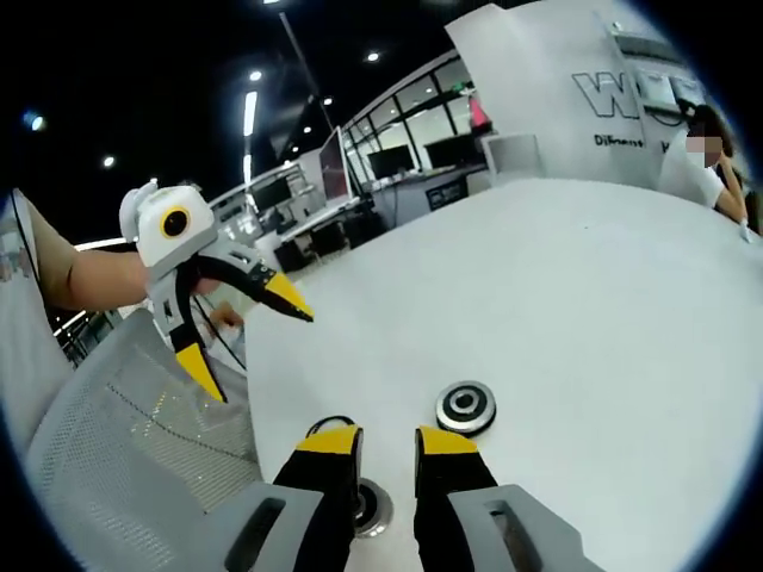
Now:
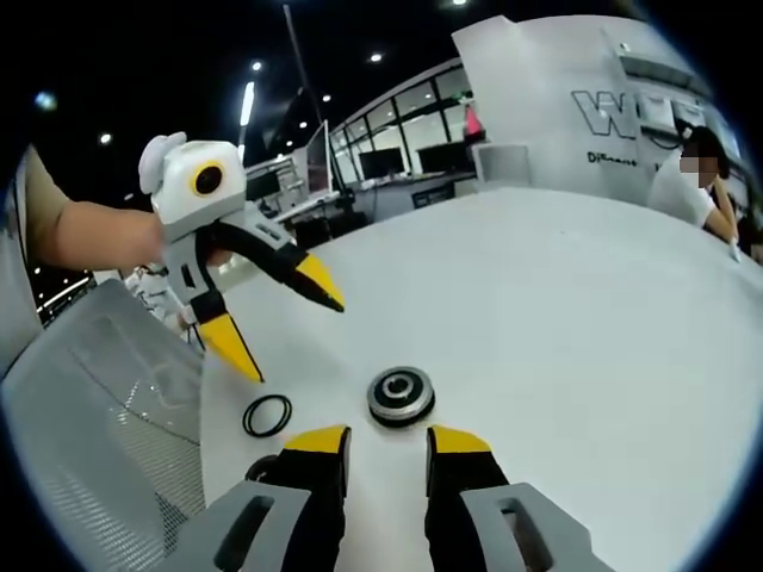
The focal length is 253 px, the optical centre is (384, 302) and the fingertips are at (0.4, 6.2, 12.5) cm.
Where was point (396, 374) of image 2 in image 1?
[462, 389]
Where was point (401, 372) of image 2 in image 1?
[466, 387]
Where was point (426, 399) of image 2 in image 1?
[489, 413]
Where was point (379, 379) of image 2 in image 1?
[446, 394]
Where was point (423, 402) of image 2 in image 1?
[487, 415]
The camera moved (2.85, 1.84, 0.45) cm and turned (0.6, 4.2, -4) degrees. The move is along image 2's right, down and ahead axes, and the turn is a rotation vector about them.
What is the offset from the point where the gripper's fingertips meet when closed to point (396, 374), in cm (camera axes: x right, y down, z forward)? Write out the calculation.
Same point in image 1: (462, 389)
Lens distortion: too large to triangulate
Depth by eye ≈ 16.1 cm
Right of the camera = (x - centre x) * depth / focal length = (396 - 384) * 16.1 / 253 = 0.8 cm
Down from the camera = (y - centre y) * depth / focal length = (374 - 302) * 16.1 / 253 = 4.6 cm
Offset = (right, down, depth) - fingertips = (0.8, 4.6, 16.1) - (0.4, 6.2, 12.5) = (0.4, -1.6, 3.6) cm
Between the fingers? no
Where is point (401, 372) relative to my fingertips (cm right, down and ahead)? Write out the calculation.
Same point in image 1: (466, 387)
Lens distortion: too large to triangulate
Depth by eye ≈ 16.3 cm
Right of the camera = (x - centre x) * depth / focal length = (401 - 384) * 16.3 / 253 = 1.1 cm
Down from the camera = (y - centre y) * depth / focal length = (372 - 302) * 16.3 / 253 = 4.5 cm
Offset = (right, down, depth) - fingertips = (1.1, 4.5, 16.3) - (0.4, 6.2, 12.5) = (0.7, -1.7, 3.8) cm
Between the fingers? no
